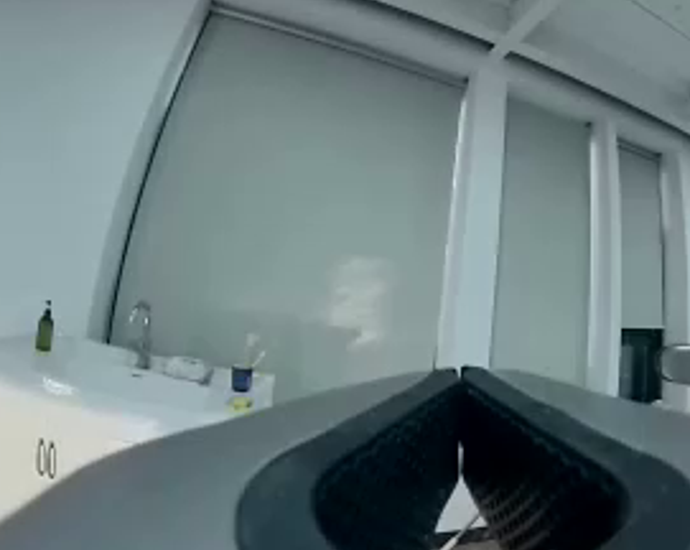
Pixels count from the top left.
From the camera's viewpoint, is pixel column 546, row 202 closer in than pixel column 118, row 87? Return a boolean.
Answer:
false
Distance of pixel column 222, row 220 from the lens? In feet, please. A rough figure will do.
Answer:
around 6 feet
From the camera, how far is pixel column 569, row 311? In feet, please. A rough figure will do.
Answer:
around 7 feet
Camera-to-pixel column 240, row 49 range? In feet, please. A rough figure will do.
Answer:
around 6 feet
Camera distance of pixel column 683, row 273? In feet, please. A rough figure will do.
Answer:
around 7 feet
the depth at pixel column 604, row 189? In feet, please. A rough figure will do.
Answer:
around 6 feet
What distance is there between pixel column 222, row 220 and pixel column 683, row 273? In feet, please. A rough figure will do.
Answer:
around 9 feet
